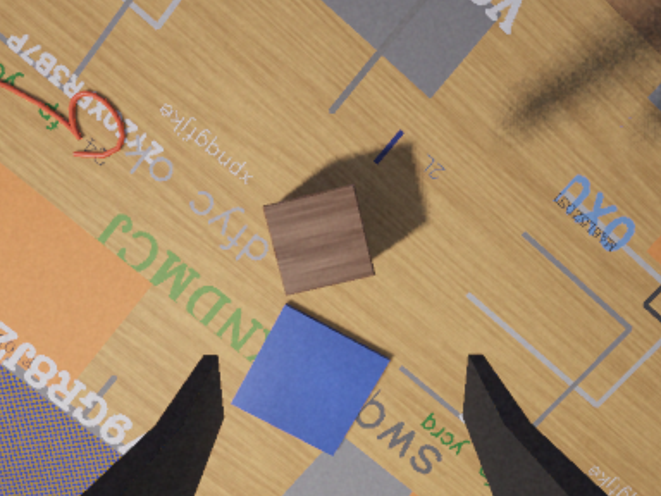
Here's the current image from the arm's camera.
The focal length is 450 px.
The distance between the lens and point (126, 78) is 288 millimetres.
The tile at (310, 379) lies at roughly 303 millimetres from the camera.
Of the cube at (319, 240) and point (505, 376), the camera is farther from point (505, 376).
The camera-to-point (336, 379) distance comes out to 302 millimetres.
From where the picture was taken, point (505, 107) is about 279 millimetres away.
